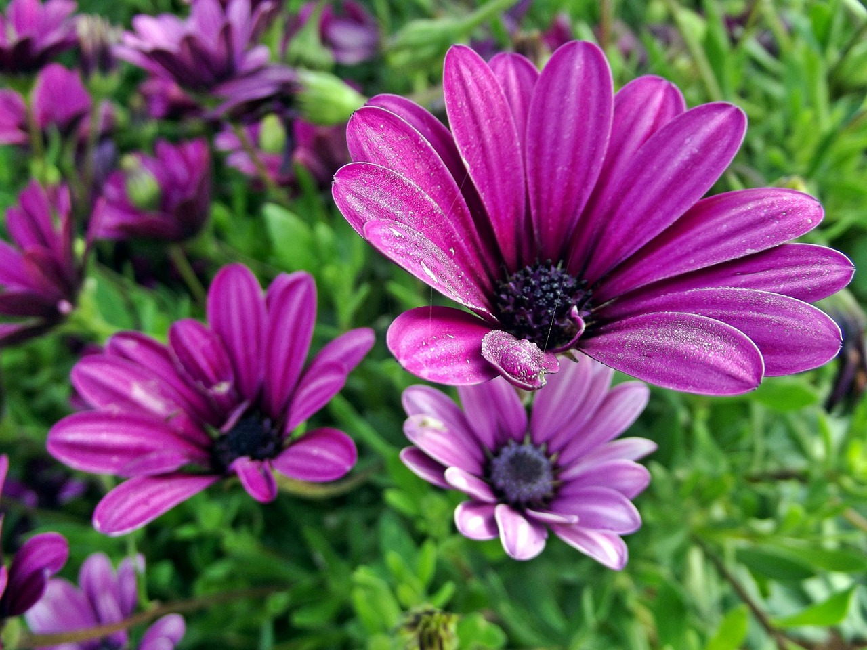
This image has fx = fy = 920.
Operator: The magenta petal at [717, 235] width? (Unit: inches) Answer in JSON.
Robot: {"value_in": 0.3}
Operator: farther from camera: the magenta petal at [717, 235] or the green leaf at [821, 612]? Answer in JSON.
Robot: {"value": "green leaf"}
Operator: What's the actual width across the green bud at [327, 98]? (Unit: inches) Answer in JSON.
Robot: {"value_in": 0.5}
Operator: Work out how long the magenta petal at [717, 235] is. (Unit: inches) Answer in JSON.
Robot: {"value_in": 1.2}
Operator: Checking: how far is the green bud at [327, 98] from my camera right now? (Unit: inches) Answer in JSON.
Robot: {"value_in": 7.2}
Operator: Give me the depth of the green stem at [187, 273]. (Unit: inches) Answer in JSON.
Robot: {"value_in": 8.1}
